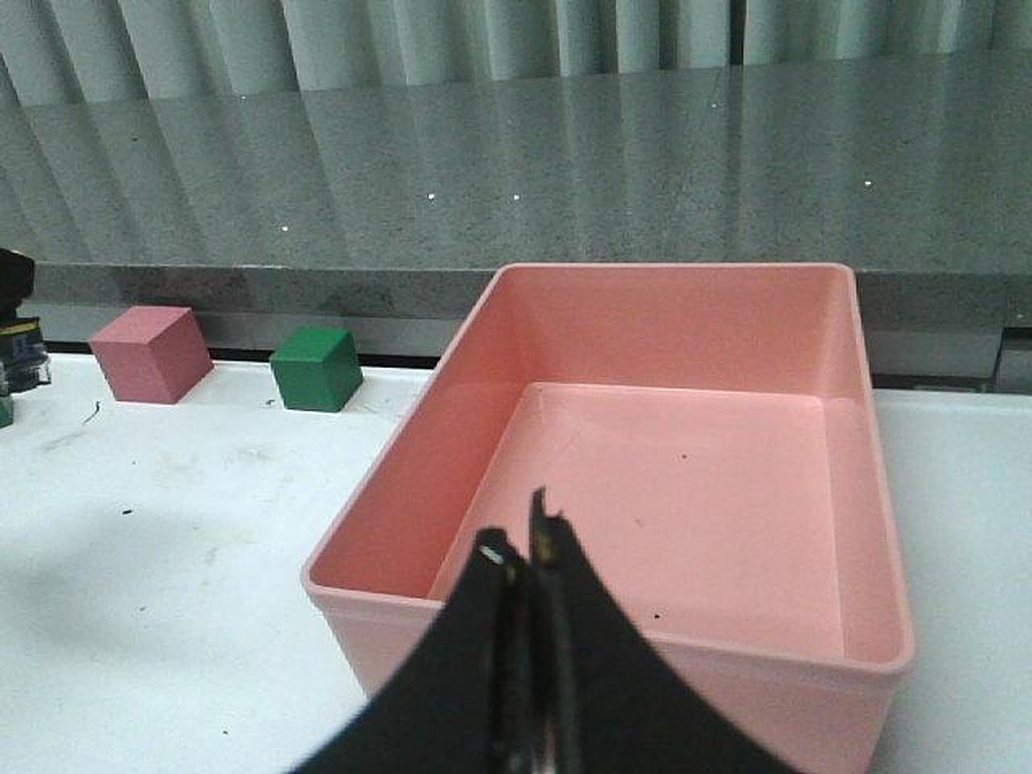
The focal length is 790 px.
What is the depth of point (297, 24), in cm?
119.2
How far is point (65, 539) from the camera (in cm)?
54.6
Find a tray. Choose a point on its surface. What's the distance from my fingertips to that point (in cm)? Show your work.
Where the fingertips would meet: pixel (531, 586), depth ~ 11.7 cm
Tray: pixel (645, 486), depth ~ 51.1 cm
Forward = object depth - fingertip depth = 51.1 - 11.7 = 39.4 cm
Right of the fingertips ~ 8.4 cm
Down from the fingertips ~ 4.4 cm
Distance = sqrt(forward**2 + right**2 + down**2) = sqrt(39.4**2 + 8.4**2 + 4.4**2) = 40.5 cm
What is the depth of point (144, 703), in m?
0.42
